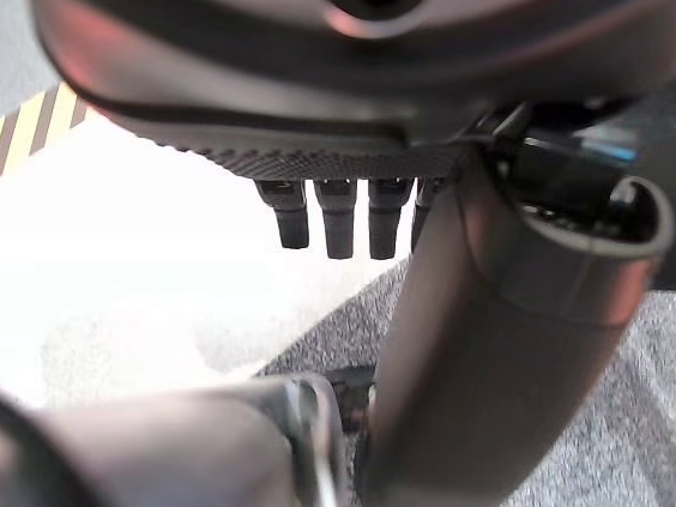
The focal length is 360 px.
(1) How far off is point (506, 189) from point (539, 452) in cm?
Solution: 5.0
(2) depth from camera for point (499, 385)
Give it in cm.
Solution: 5.8
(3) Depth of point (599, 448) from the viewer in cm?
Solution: 40.1
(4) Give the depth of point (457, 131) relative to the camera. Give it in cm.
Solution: 5.8
